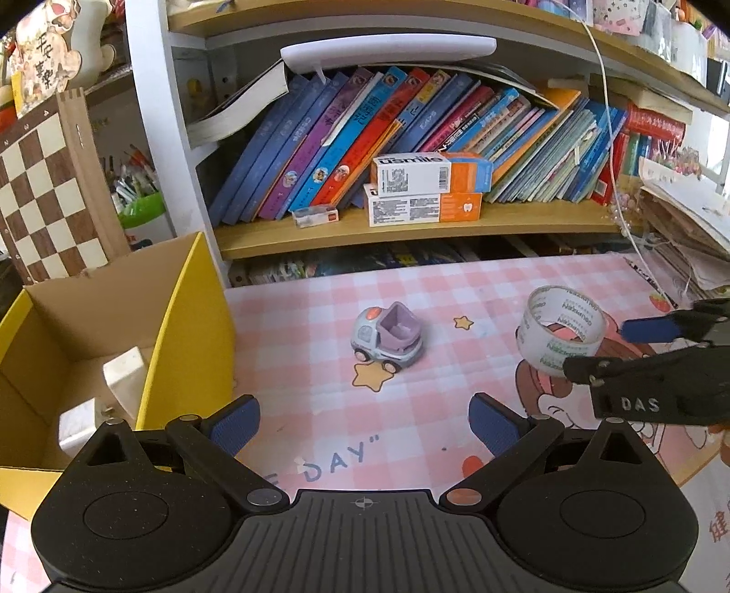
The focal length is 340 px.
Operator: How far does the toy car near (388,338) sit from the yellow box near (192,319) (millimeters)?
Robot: 151 millimeters
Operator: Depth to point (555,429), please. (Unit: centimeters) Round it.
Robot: 8 centimeters
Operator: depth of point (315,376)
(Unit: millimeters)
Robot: 292 millimeters
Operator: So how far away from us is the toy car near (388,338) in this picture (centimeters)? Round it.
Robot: 27 centimeters
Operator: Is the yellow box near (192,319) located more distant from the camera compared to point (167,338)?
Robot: yes
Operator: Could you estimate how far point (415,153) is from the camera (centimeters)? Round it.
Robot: 40 centimeters
